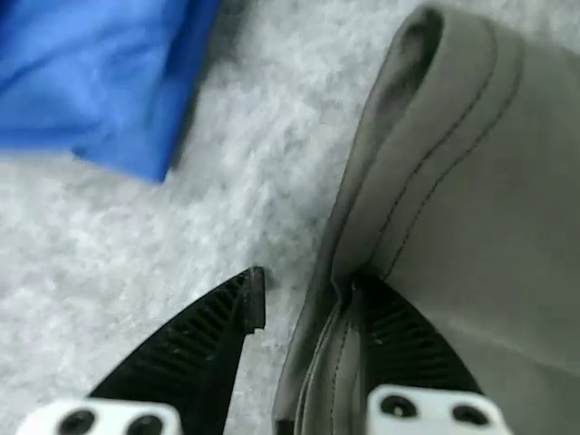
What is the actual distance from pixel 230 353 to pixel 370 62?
0.077 meters

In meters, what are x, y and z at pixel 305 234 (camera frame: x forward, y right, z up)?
(0.116, 0.007, -0.006)

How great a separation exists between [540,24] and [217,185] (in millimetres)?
86

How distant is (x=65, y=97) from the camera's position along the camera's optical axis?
0.066 meters

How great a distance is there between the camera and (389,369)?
0.274ft

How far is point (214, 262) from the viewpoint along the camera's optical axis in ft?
0.389

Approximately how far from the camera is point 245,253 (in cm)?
11.8

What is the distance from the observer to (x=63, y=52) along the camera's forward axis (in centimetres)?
6.5

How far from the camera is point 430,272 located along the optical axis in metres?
0.121

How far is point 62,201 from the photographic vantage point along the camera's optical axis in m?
0.110

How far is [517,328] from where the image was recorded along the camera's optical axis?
0.408 feet

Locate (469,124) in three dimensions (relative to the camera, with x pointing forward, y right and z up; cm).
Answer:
(10.5, 4.8, 2.2)

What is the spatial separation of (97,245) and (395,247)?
0.275 ft

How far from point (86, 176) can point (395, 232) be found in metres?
0.084

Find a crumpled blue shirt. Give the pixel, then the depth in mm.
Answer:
(91, 73), 66 mm

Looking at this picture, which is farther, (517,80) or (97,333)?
(97,333)

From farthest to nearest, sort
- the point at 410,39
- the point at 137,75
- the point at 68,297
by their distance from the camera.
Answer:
the point at 68,297
the point at 410,39
the point at 137,75

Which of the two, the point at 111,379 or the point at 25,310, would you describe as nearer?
the point at 111,379
